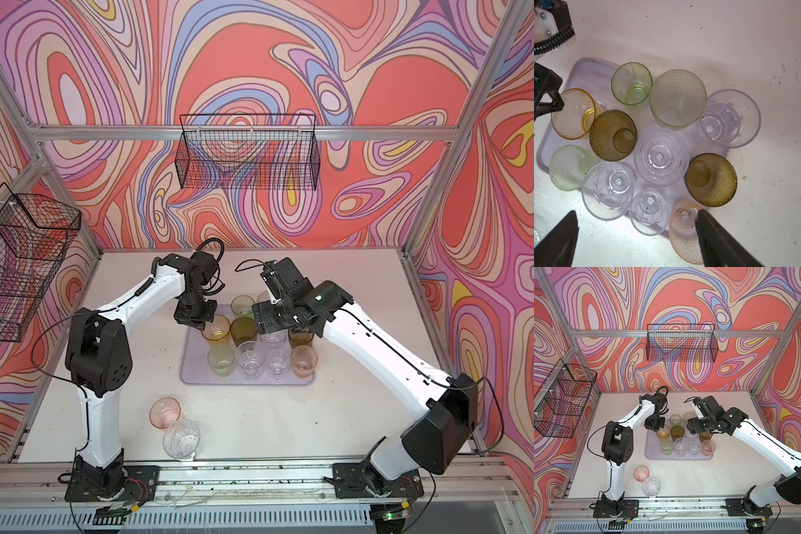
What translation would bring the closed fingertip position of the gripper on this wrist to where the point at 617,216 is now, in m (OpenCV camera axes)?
(-0.057, 0.067, 0.123)

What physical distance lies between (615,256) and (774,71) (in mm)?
488

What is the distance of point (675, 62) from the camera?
1.166 ft

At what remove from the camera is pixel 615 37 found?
352 mm

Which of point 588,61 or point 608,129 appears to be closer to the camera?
point 608,129

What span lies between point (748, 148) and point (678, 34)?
281 millimetres

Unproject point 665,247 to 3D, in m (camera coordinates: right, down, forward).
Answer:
(-0.005, 0.210, 0.301)

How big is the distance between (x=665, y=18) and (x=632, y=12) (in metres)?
0.08

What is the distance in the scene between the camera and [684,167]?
0.763 feet

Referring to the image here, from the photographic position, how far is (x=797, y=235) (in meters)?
0.32

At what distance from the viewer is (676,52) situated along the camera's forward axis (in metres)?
0.36

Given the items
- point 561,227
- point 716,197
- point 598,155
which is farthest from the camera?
point 716,197

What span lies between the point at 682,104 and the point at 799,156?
266 mm

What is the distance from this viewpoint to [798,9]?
39.2 centimetres

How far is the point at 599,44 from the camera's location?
346 mm

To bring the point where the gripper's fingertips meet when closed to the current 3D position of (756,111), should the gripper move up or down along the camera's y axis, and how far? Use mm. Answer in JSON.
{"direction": "up", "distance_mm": 81}

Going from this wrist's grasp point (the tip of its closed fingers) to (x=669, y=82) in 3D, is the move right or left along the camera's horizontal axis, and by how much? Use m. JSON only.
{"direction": "right", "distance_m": 0.021}

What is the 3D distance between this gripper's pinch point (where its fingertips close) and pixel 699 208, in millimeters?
172

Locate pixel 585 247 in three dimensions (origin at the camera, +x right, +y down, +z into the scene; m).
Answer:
(-0.173, 0.226, 0.287)

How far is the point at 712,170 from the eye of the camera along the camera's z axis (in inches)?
12.17

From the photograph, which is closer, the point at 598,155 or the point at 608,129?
the point at 598,155

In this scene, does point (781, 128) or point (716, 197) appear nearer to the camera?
point (716, 197)

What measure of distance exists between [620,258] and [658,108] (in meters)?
0.29

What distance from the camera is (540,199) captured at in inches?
11.42

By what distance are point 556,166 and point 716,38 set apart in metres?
0.42

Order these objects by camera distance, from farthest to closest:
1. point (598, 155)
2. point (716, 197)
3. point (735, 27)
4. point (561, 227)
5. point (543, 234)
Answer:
point (735, 27) → point (543, 234) → point (716, 197) → point (598, 155) → point (561, 227)

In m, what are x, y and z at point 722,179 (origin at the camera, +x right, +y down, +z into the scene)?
(0.089, 0.073, 0.278)
